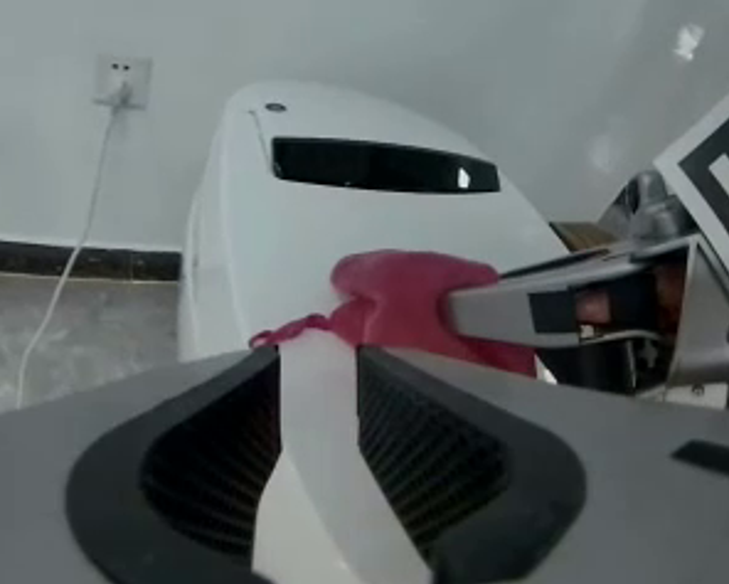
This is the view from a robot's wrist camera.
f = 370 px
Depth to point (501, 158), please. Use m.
0.858 meters.

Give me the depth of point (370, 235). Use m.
0.291 meters.

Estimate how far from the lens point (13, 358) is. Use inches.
19.7 inches.

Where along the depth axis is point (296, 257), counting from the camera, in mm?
248 millimeters.

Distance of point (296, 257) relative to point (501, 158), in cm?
77.8 centimeters.

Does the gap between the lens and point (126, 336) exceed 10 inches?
Yes.

